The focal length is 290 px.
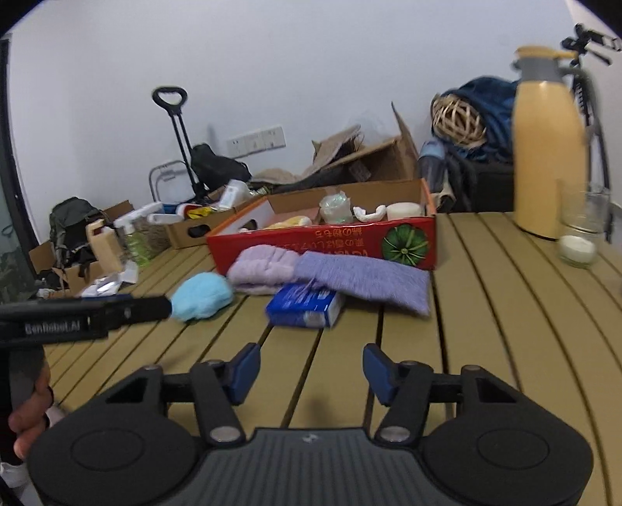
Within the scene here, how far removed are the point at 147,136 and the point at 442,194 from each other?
1329 mm

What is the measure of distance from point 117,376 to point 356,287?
0.28 metres

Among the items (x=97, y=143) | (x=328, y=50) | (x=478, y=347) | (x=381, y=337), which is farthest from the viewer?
(x=97, y=143)

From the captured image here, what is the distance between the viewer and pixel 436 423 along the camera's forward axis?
15.8 centimetres

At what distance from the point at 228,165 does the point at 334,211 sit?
24.56 inches

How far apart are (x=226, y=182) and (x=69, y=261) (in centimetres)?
75.5

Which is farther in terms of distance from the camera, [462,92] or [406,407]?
[462,92]

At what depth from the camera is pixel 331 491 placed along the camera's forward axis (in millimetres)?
39

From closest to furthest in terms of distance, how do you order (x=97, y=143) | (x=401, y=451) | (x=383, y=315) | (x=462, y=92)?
(x=401, y=451) → (x=383, y=315) → (x=462, y=92) → (x=97, y=143)

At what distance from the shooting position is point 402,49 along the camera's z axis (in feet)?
2.42

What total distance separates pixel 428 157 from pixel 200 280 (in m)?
0.57

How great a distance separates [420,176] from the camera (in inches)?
24.02

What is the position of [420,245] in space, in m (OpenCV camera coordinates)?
(0.124, -0.041, 0.315)

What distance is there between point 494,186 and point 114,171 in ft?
5.66

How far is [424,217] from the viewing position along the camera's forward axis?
0.30 m

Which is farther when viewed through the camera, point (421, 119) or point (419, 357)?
point (421, 119)

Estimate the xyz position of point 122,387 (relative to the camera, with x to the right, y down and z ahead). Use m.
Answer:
(-0.055, 0.031, 0.067)

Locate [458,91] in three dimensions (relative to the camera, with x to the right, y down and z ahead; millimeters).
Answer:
(460, -597, 678)

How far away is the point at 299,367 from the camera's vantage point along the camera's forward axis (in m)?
0.24

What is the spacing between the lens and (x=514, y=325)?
0.22 metres

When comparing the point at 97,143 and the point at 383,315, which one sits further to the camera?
the point at 97,143

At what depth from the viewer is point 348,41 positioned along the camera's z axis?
76.9 cm

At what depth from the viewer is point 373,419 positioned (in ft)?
0.59
